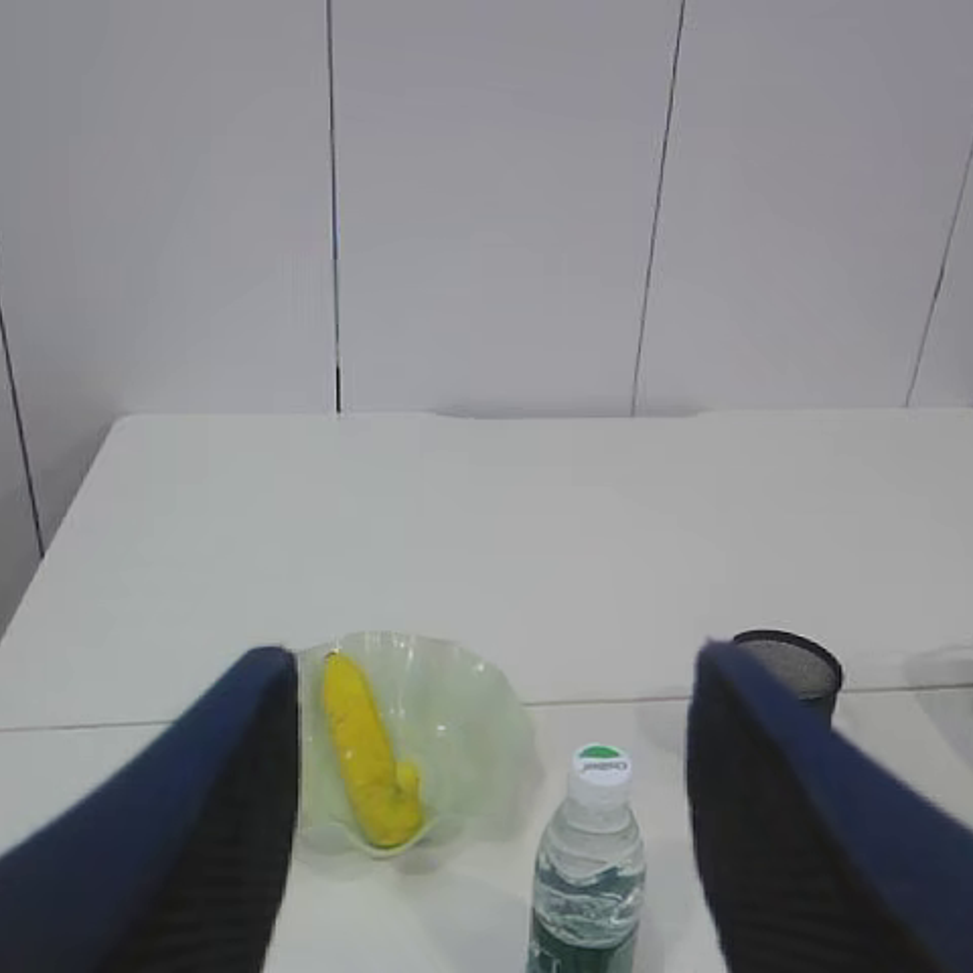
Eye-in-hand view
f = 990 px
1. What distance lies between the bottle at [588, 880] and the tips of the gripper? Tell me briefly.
The straight-line distance between the gripper tips and the bottle at [588, 880] is 44.3 centimetres.
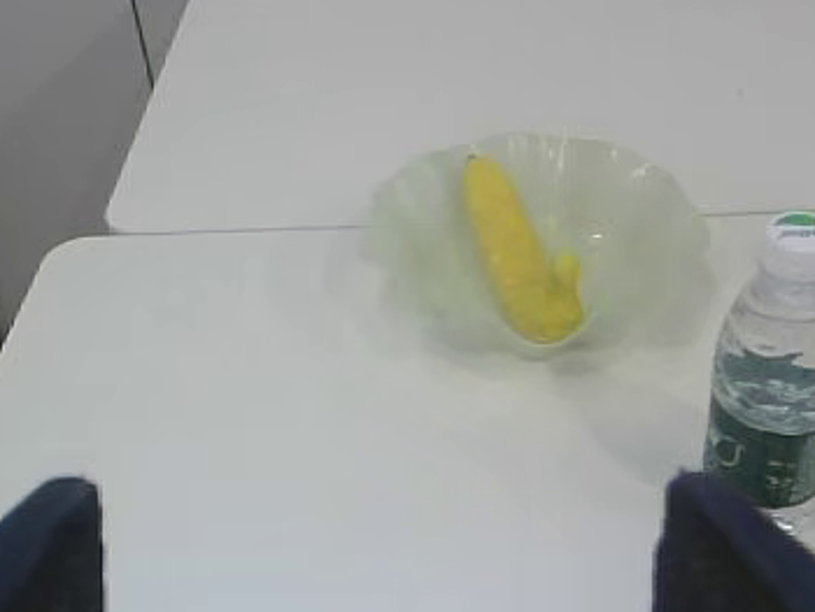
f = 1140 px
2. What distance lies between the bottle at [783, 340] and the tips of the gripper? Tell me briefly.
The straight-line distance between the gripper tips and the bottle at [783, 340] is 44.7 centimetres.
